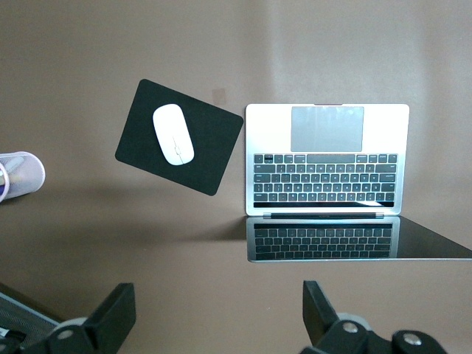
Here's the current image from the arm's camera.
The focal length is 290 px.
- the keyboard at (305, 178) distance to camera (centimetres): 54
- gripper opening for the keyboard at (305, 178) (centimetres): 9
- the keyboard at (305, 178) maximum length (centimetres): 27
